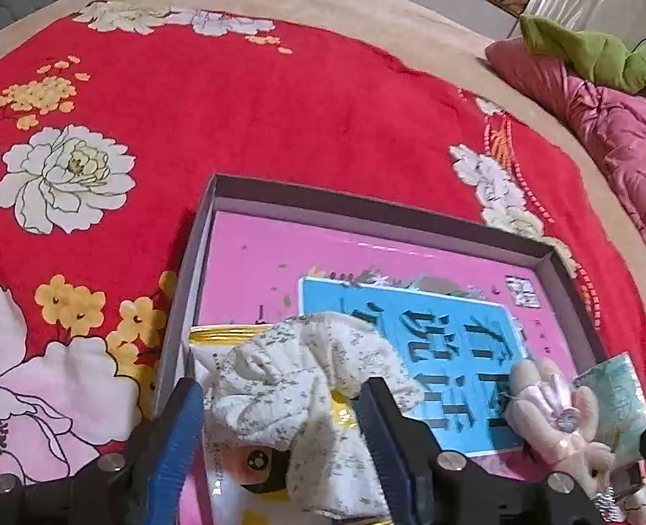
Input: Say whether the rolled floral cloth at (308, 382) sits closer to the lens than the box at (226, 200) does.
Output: yes
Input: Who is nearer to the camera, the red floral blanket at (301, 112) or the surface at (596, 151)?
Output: The closer one is the red floral blanket at (301, 112).
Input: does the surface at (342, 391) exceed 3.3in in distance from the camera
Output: yes
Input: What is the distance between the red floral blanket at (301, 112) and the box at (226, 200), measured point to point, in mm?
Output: Around 162mm.
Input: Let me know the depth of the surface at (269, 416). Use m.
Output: Close to 0.124m.
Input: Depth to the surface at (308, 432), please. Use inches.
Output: Somewhere near 5.1in.
